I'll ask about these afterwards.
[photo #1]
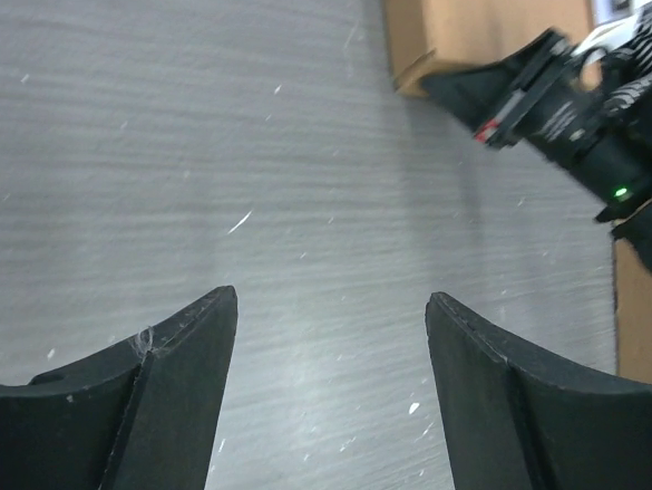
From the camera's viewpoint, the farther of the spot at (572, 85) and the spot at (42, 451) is the spot at (572, 85).
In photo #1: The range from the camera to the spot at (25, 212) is 29.0 cm.
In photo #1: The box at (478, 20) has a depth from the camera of 41.9 cm.
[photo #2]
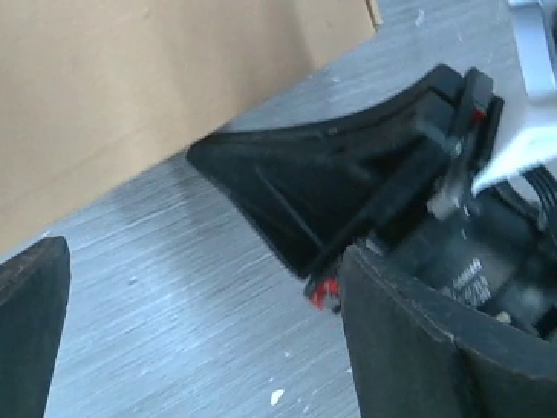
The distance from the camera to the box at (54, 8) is 21.5 cm.
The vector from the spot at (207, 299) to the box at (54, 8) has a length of 18.8 cm.
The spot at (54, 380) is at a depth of 29.7 cm.
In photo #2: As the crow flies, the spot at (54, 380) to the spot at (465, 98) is 23.3 cm.
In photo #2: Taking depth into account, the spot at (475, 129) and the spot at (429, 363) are 15.1 cm apart.
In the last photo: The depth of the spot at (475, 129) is 22.7 cm.
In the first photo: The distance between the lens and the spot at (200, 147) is 34.8 cm.
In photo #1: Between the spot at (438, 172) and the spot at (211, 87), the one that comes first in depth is the spot at (211, 87).
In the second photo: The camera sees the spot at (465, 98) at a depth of 23.1 cm.
